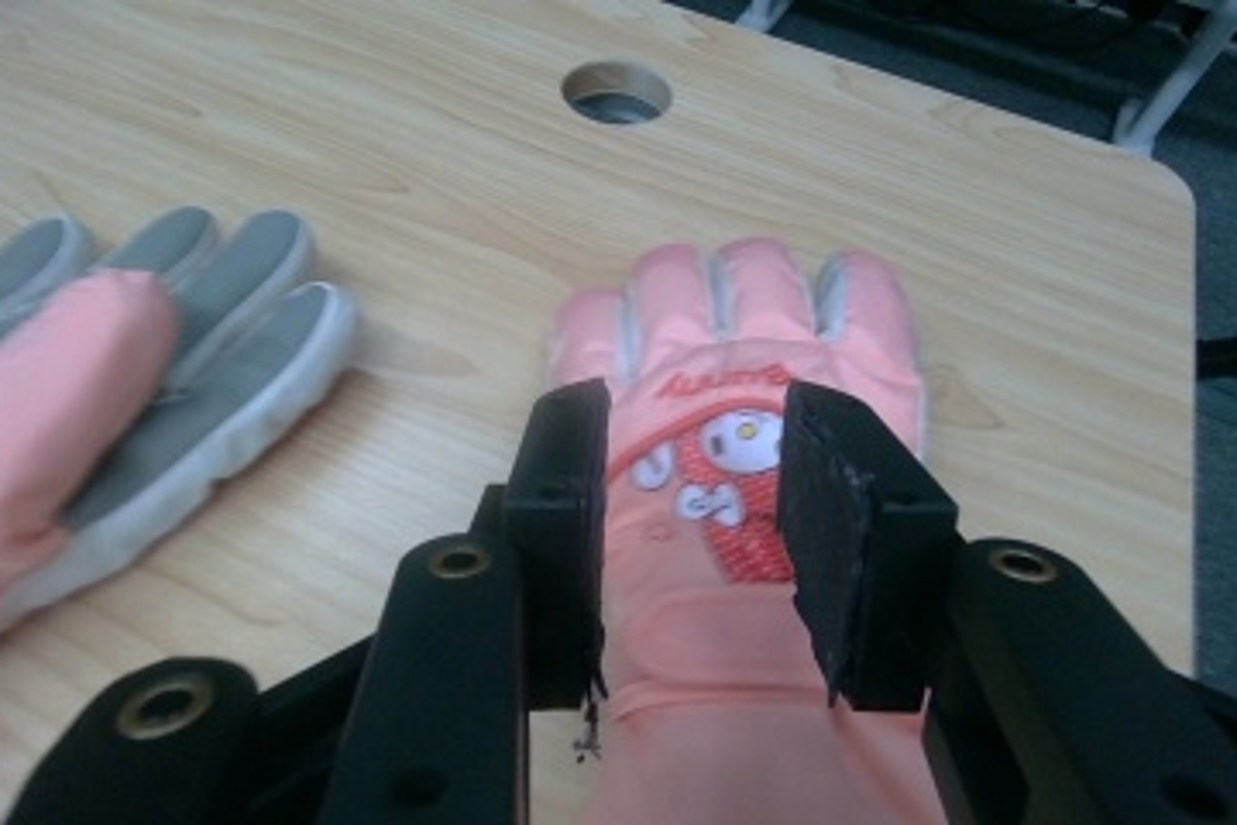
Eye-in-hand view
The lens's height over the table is 19 centimeters.
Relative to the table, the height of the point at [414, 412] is 0 centimeters.
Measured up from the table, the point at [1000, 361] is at 0 centimeters.
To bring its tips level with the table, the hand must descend 10 centimeters.
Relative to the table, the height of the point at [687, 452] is 4 centimeters.
